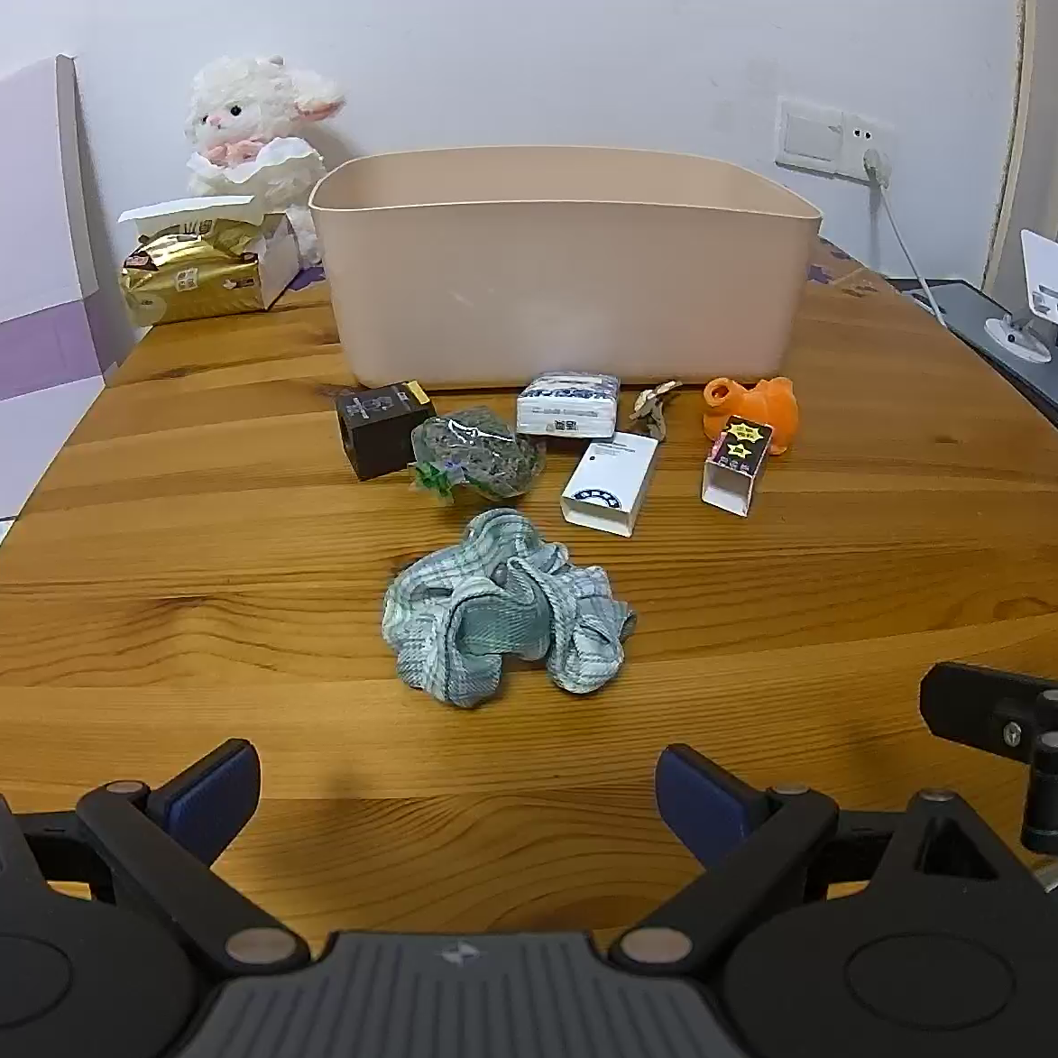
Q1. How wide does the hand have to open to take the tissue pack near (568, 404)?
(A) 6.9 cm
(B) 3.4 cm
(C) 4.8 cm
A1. (C) 4.8 cm

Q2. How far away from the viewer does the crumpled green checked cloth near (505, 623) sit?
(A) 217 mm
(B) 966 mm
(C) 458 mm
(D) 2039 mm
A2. (A) 217 mm

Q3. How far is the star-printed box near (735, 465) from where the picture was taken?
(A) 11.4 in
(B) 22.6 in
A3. (A) 11.4 in

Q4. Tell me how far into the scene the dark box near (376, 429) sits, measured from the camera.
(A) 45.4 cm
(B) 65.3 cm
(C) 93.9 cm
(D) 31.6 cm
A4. (D) 31.6 cm

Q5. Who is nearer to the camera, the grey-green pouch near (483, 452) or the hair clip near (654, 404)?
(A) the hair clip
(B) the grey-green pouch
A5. (B) the grey-green pouch

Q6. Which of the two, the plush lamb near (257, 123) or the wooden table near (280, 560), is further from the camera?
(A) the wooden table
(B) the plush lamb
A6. (B) the plush lamb

